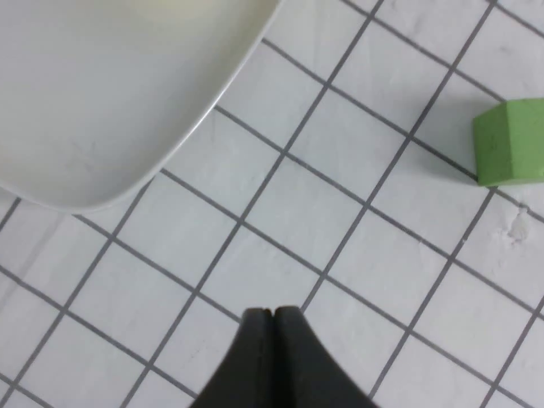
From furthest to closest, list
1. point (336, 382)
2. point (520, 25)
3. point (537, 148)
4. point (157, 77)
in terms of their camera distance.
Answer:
point (520, 25), point (157, 77), point (537, 148), point (336, 382)

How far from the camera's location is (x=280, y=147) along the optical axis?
257mm

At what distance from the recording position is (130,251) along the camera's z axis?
249 mm

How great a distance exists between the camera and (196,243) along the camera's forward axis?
25.1cm

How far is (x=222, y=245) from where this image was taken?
0.251 m

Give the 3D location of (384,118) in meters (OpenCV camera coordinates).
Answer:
(0.056, -0.043, 0.261)

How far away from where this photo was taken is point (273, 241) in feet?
0.829

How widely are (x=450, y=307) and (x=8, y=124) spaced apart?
0.754 feet

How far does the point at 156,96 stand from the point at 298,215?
9.0cm

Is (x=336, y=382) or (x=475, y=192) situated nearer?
(x=336, y=382)

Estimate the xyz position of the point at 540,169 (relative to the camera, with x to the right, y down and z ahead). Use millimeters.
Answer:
(114, -15, 226)

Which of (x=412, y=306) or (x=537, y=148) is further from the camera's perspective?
(x=412, y=306)

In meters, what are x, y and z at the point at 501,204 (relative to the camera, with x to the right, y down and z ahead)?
(0.113, 0.000, 0.260)

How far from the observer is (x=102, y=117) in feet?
0.801

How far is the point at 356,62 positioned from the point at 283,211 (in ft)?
0.276

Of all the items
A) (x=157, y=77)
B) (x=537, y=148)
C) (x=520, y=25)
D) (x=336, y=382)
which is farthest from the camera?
(x=520, y=25)

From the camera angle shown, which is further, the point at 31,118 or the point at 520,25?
the point at 520,25

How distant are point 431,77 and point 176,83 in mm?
127

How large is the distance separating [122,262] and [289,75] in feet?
0.409

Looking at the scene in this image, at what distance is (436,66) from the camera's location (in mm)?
265

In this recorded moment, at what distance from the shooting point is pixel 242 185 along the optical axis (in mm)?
254

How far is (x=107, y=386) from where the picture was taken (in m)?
0.243

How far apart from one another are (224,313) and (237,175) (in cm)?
6.8
